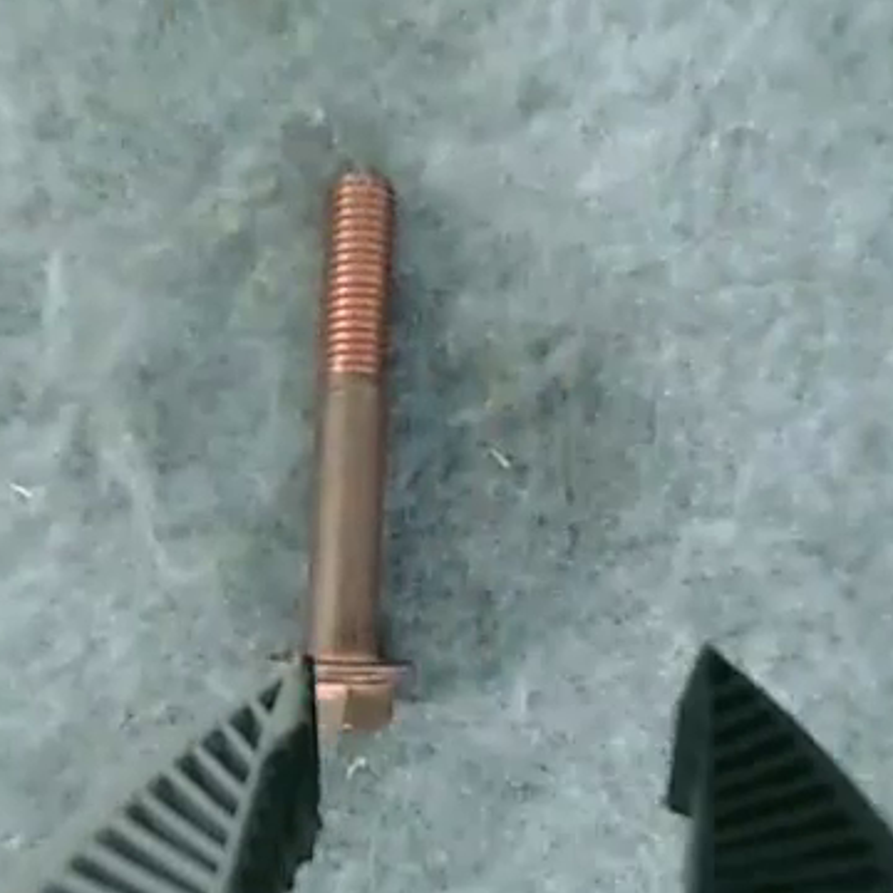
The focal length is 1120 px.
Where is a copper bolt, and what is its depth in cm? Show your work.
Location: (348, 442)
Opposite edges: (348, 172), (354, 728)
Size in pixels = sqrt((354 - 348)**2 + (728 - 172)**2) = 556 px
Real size ~ 6.9 cm
Distance from the camera = focal length * real size / size in pixels = 1120 * 6.9 / 556 = 13.9 cm
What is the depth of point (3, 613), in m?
0.154
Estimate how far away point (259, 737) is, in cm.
11.3
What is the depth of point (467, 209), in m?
0.144
